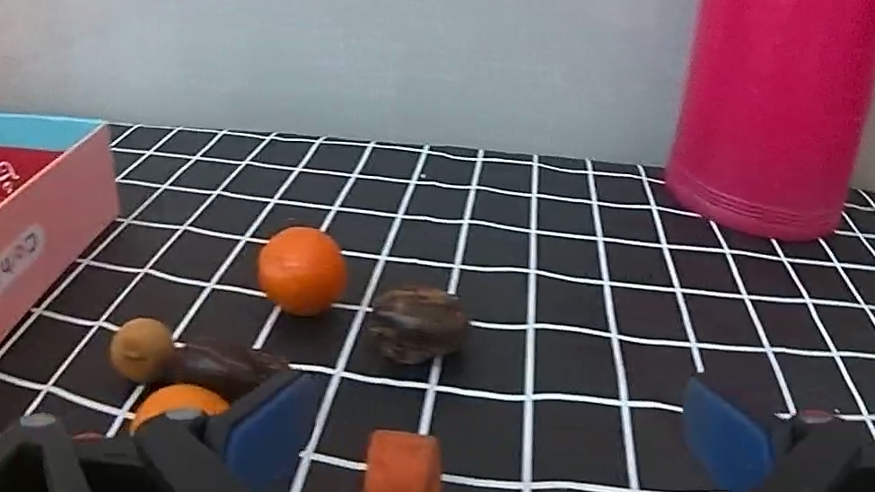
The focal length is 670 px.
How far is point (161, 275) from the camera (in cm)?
30.7
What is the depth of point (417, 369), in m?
0.274
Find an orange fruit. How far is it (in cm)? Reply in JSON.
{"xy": [301, 265], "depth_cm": 27.8}
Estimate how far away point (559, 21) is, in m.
0.480
